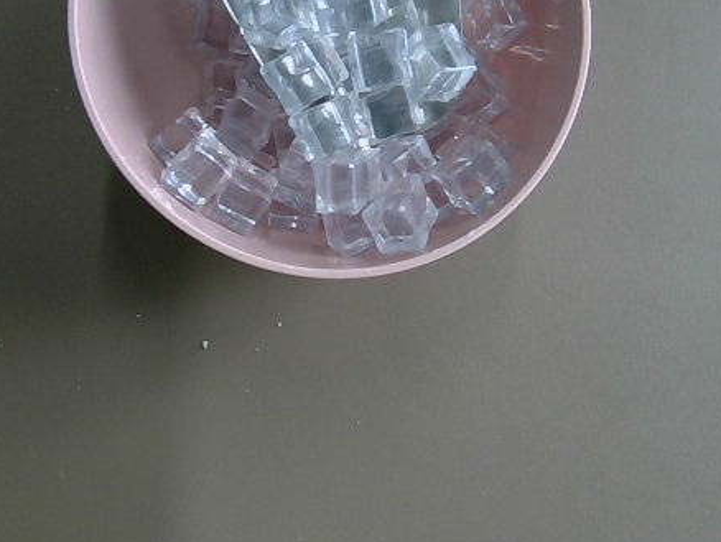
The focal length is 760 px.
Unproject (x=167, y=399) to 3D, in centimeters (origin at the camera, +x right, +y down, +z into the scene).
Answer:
(-9.4, 6.2, 36.8)

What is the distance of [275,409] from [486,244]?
13.3 cm

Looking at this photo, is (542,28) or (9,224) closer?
(542,28)

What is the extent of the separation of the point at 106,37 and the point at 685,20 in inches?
11.61

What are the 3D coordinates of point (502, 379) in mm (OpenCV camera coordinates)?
(71, 54, 385)

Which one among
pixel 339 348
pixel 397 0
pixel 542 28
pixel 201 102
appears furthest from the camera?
pixel 339 348

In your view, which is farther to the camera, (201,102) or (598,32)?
(598,32)

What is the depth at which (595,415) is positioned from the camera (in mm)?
389

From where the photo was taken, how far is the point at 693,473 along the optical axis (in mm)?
393

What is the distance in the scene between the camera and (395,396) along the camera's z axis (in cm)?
37.9

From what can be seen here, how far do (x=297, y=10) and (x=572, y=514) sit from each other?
27.3cm

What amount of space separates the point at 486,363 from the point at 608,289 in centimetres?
7.4

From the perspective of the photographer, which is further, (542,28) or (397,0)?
(542,28)

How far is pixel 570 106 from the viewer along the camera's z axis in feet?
0.96

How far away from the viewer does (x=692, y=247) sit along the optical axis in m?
0.40

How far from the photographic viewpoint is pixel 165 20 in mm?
343

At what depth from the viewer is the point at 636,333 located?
0.39m

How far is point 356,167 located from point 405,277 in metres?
0.09

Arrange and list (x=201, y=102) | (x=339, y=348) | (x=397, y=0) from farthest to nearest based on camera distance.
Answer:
(x=339, y=348), (x=201, y=102), (x=397, y=0)

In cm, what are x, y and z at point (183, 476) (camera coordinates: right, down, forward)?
(-8.5, 9.9, 36.7)

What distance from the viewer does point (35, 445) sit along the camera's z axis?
361 millimetres

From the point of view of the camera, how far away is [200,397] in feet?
1.21

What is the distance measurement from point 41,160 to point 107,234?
4.9cm
